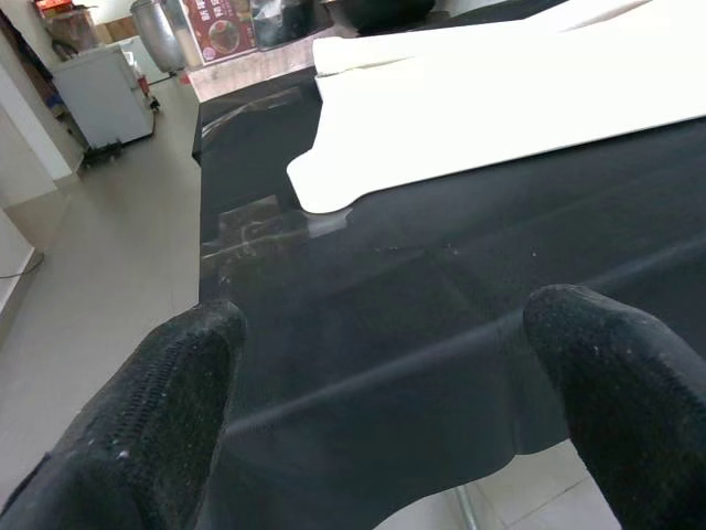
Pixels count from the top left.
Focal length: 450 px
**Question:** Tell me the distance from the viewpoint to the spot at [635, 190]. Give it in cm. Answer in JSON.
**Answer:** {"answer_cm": 28.8}

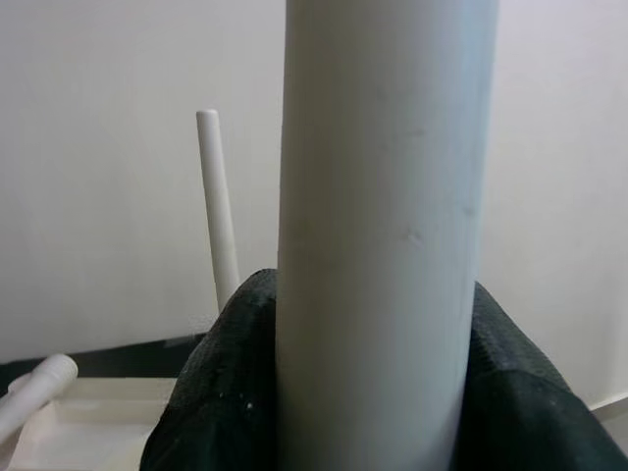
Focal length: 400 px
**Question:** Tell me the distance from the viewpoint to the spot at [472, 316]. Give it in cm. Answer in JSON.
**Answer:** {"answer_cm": 7.0}

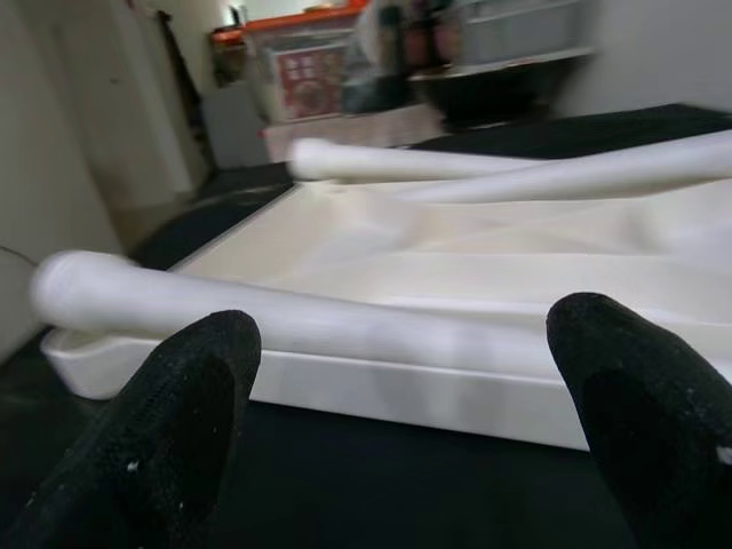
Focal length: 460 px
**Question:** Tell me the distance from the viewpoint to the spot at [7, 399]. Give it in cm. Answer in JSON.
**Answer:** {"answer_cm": 32.0}

